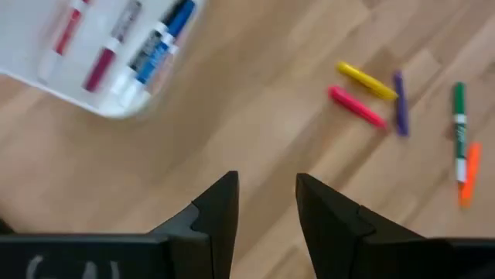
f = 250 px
<question>How far are the pincers' tips from the orange marker at <475, 148>? Reply in plain English.</question>
<answer>My estimate: 37.6 centimeters.</answer>
<question>How far are the pincers' tips from the red marker at <337, 93>? Reply in plain English.</question>
<answer>My estimate: 23.1 centimeters.</answer>
